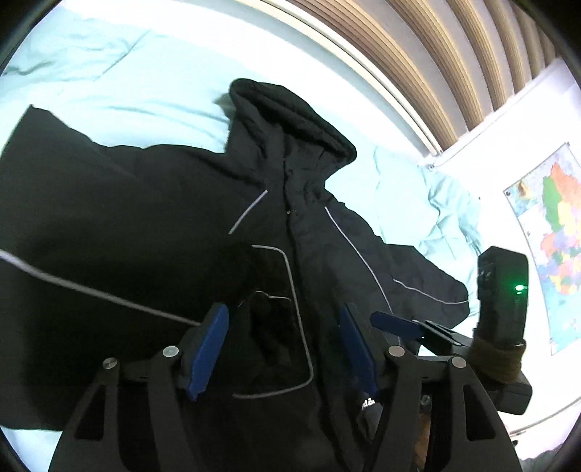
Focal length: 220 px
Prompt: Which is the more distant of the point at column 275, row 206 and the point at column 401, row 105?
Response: The point at column 401, row 105.

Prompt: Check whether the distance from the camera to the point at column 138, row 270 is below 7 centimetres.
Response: No.

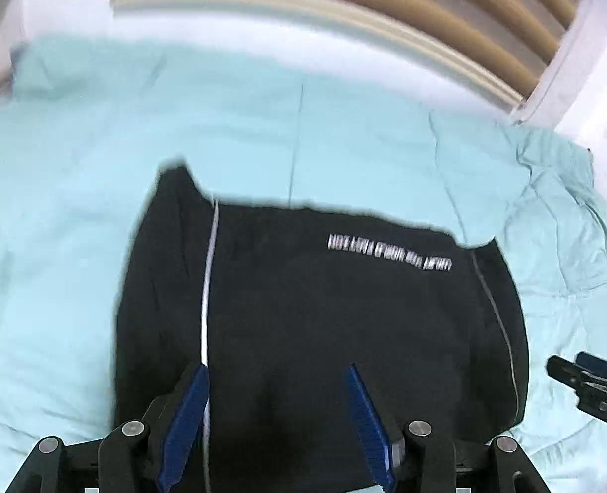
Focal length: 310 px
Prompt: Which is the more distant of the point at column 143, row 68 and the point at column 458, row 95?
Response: The point at column 458, row 95.

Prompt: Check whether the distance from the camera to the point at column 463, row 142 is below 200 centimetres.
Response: Yes.

